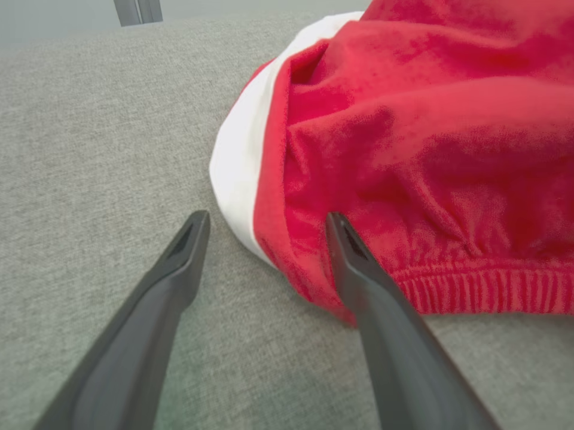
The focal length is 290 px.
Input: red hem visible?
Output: Yes
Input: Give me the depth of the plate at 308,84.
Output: The camera can't see the plate from here.
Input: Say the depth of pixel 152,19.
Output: 47.5 centimetres or so.
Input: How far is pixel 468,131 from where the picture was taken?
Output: It's about 9.2 centimetres away.
